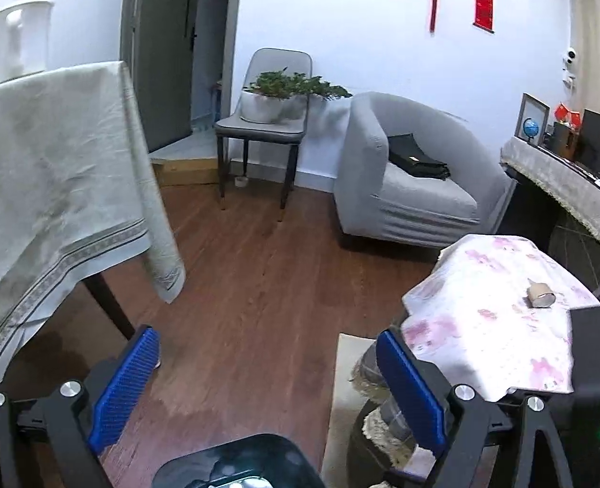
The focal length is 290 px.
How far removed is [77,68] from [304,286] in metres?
0.949

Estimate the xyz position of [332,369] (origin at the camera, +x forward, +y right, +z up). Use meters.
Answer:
(0.779, 0.100, -0.355)

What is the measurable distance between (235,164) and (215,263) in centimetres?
89.1

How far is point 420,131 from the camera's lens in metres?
1.394

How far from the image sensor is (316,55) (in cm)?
137.4

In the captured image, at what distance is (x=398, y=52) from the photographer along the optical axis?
129.5 cm

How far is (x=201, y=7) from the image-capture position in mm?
1974

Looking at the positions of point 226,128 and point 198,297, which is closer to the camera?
point 198,297

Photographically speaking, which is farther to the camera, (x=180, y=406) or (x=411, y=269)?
(x=411, y=269)

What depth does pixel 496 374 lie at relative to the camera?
0.689 feet

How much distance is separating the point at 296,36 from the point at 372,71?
45.8cm

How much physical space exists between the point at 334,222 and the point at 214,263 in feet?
2.199

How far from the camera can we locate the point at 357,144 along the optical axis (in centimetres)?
106.7

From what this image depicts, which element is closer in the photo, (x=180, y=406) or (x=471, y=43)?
(x=180, y=406)

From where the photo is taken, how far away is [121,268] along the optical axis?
955mm

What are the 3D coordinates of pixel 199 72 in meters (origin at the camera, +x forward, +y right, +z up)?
(2.436, -0.951, 1.726)

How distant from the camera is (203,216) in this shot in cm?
135.2

